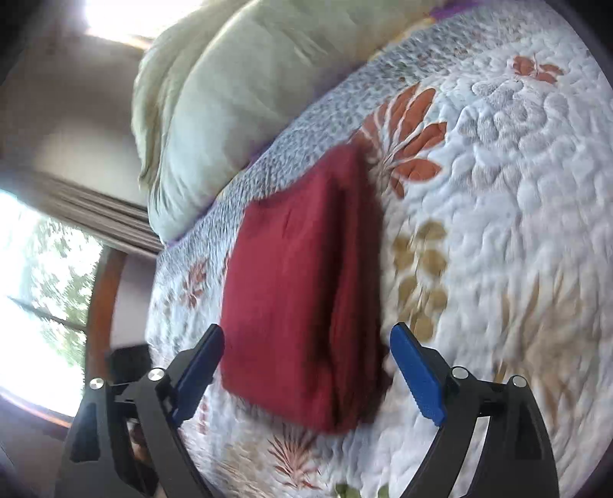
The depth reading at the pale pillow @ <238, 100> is 385 millimeters.
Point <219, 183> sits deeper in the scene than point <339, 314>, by 427 millimeters.
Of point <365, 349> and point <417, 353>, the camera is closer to point <417, 353>.
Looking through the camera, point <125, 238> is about 1200 millimeters away.
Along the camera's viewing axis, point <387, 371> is 146 millimeters out.
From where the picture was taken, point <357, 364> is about 158 millimeters away.
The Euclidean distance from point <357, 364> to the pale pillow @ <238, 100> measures 498 millimeters.
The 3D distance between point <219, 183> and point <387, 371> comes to 624 millimeters.
